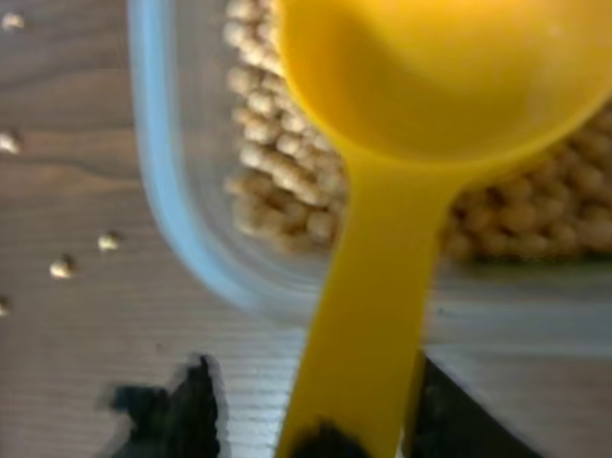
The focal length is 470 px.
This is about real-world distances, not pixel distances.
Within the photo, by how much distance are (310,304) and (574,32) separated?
0.251ft

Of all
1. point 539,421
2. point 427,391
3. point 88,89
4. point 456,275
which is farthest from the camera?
point 88,89

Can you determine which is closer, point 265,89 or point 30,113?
point 265,89

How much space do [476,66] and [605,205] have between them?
0.040 metres

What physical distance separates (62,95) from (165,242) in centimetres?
8.1

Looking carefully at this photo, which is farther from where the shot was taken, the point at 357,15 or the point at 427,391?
the point at 357,15

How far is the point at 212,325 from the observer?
17.8cm

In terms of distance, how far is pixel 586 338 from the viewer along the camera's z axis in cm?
7.9

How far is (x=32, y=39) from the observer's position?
0.201m

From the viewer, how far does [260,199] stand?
10.9cm

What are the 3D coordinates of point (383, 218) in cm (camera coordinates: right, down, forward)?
(1.4, -0.2, 8.5)

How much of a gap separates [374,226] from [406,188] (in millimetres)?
10

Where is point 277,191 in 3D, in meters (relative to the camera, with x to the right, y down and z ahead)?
(-0.007, -0.009, 0.111)

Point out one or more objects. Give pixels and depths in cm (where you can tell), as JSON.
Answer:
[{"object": "clear tub", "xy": [171, 192]}, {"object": "yellow scoop", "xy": [457, 63], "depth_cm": 10.3}]

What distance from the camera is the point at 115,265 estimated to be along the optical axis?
19.1cm

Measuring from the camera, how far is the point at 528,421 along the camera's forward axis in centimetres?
14.6

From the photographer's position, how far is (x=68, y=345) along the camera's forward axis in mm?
200

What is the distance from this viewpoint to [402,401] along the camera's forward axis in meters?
0.075
